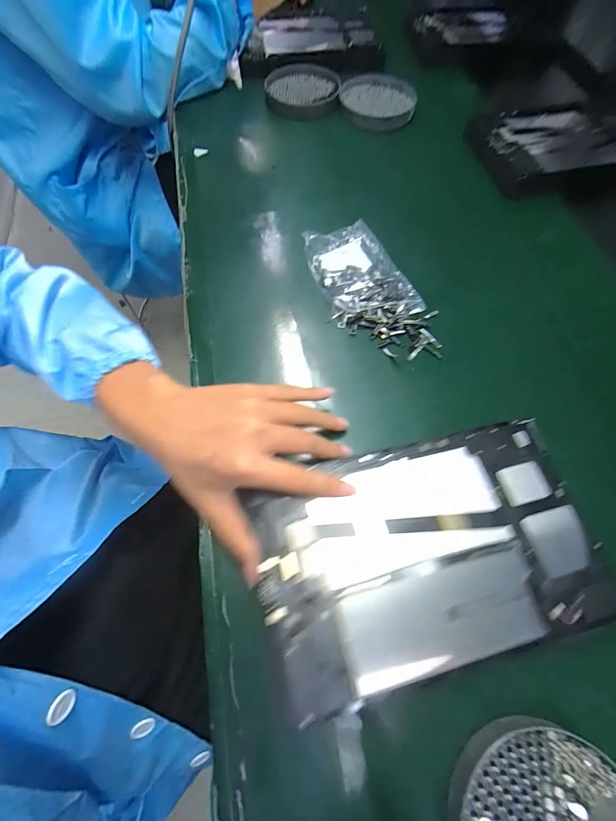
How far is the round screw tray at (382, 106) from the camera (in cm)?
53.1
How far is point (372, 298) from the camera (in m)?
0.35
